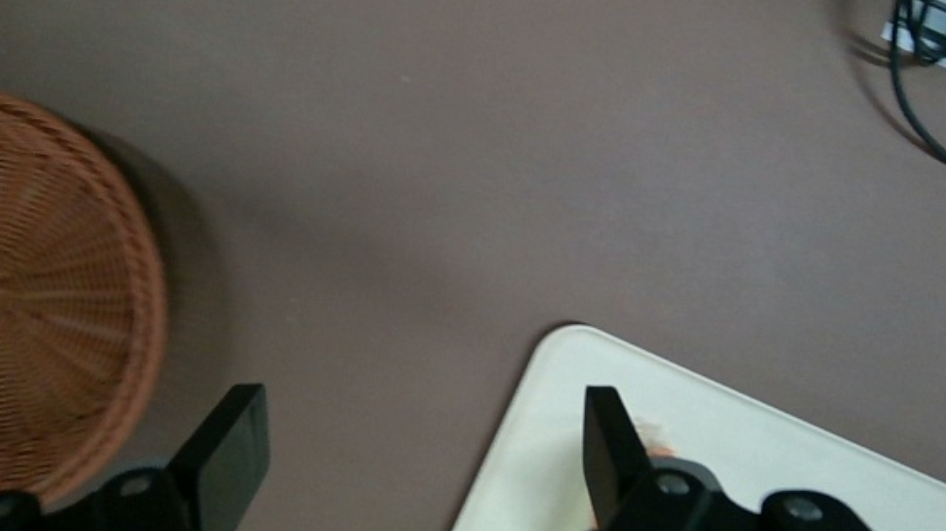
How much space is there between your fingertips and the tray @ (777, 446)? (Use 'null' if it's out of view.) About 42.1 cm.
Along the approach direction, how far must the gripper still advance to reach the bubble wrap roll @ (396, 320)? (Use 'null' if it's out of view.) null
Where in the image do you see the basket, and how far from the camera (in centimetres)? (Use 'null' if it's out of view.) (21, 320), 46.4 cm
